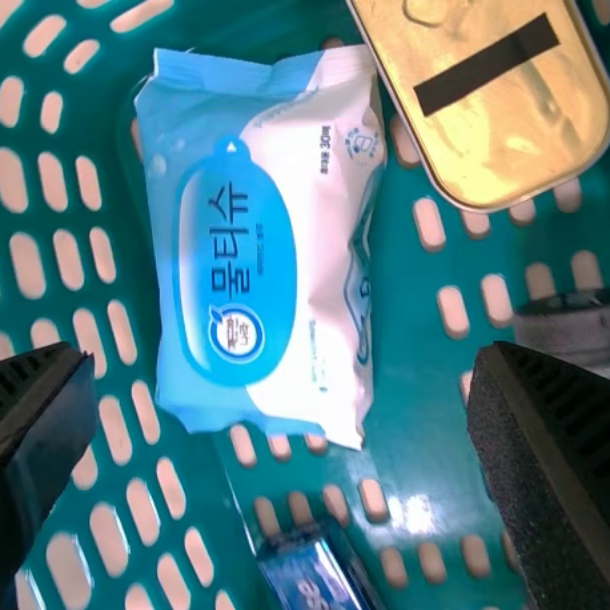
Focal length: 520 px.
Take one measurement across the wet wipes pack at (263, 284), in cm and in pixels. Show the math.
Actual size ≈ 13.7 cm
Endpoints: (260, 65), (265, 430)
Size in the image = √((265 - 260)² + (430 - 65)²) = 365 px
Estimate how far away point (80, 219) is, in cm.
20.3
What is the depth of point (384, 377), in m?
0.226
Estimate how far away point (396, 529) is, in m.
0.237
